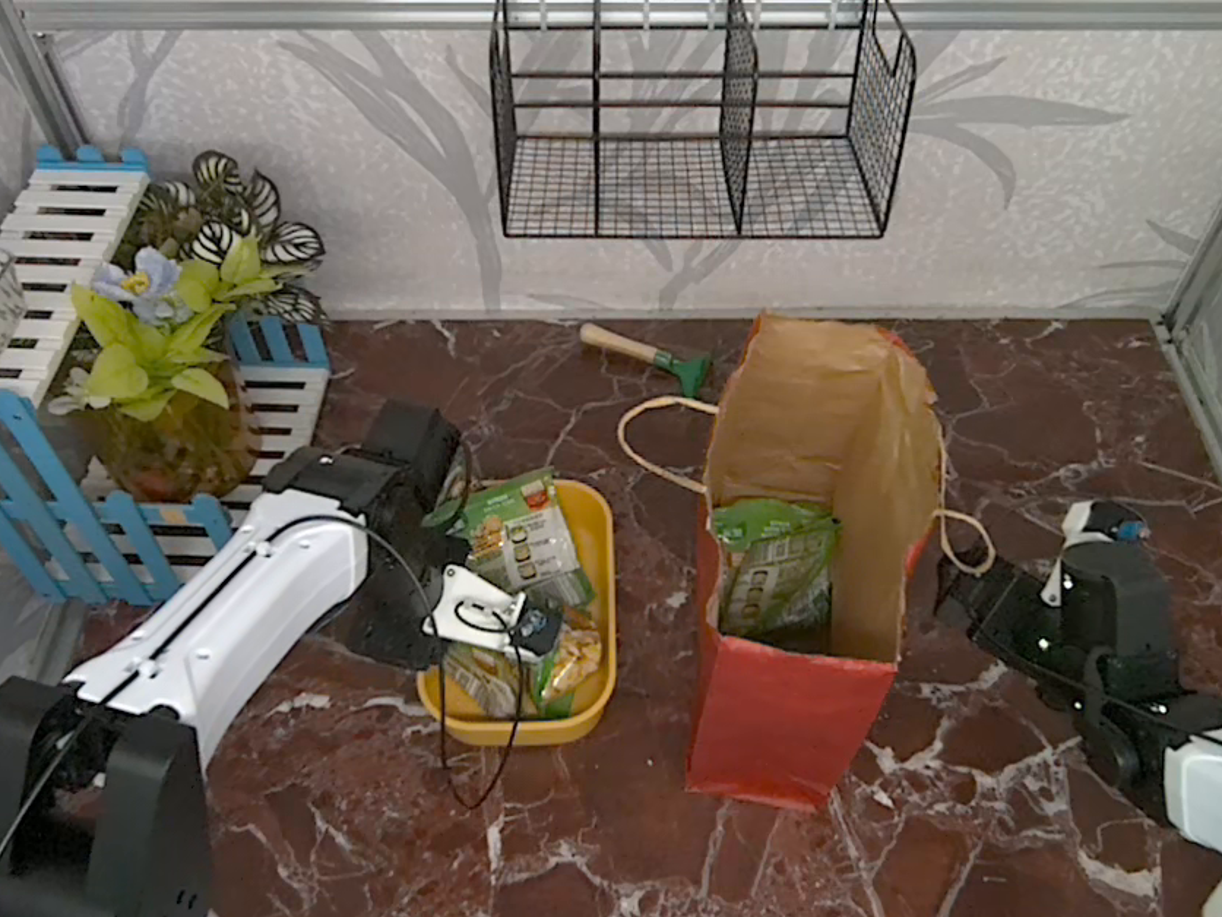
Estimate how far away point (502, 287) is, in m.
1.253
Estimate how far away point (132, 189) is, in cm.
96.2
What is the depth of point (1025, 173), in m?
1.140
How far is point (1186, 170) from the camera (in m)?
1.131
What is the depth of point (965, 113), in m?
1.076
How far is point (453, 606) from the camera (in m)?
0.766
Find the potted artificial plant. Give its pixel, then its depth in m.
(164, 376), 0.851 m
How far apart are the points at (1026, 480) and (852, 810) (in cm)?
40.5
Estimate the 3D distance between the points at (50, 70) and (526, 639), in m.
0.701
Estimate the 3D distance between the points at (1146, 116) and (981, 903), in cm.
76.6
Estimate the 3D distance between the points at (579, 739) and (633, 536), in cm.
21.4
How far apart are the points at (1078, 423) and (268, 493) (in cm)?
86.7
